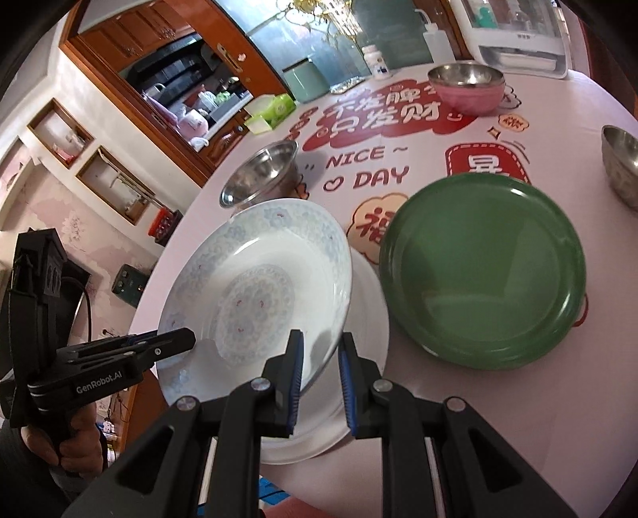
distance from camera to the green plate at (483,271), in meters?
0.158m
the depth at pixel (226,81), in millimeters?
1497mm
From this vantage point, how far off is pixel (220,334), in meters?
0.173m
